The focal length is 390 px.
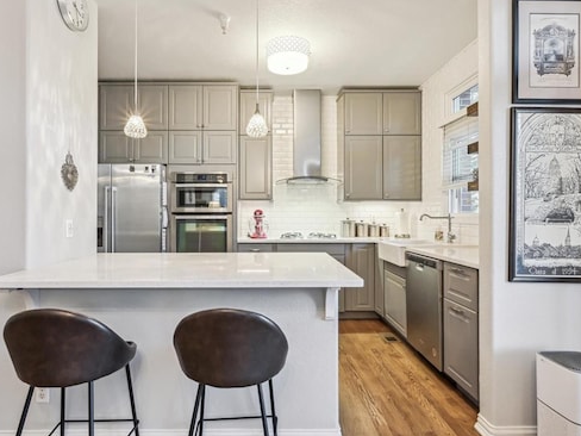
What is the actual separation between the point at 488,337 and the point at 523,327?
0.59ft

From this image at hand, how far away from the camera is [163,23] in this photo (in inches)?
120

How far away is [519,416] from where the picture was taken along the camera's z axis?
2.14 m

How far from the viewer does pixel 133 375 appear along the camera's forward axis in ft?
6.50

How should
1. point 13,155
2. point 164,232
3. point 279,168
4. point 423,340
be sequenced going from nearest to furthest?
point 13,155
point 423,340
point 164,232
point 279,168

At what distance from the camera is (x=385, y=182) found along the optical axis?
4.69 meters

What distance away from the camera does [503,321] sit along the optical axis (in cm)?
214

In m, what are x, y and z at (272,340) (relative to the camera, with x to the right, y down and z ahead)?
(-0.07, 0.47, 1.53)

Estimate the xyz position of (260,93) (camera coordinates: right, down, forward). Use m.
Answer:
(-0.36, -1.46, 4.57)

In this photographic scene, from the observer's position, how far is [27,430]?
196 centimetres

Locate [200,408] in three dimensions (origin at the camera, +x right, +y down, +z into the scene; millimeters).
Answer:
(-460, 965, 1974)

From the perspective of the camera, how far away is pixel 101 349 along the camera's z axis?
1.55 m

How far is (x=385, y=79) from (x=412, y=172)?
111cm

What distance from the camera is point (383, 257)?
162 inches

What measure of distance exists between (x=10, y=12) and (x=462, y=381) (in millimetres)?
3369

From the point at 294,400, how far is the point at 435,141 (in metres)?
3.37

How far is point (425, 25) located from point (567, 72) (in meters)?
1.41

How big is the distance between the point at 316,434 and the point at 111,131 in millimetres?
3753

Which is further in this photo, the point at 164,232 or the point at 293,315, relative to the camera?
the point at 164,232

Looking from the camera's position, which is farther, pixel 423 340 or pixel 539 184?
pixel 423 340

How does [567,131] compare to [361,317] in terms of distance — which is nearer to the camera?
[567,131]

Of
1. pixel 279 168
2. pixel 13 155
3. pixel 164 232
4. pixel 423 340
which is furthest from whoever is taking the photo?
pixel 279 168

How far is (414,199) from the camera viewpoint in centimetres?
471
